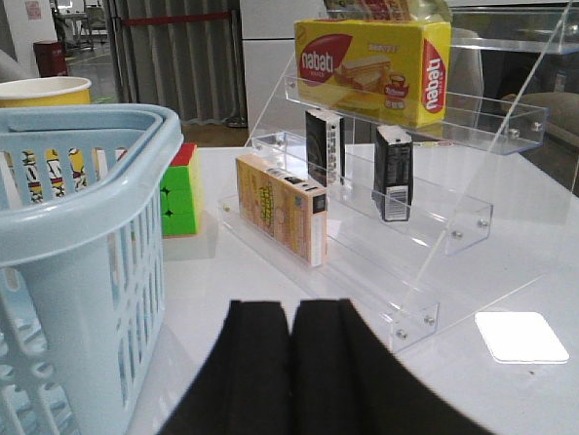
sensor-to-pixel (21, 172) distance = 39.6 cm.
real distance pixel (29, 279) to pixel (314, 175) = 34.7 cm.
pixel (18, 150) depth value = 38.9 cm.
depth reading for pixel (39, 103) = 50.9 cm.
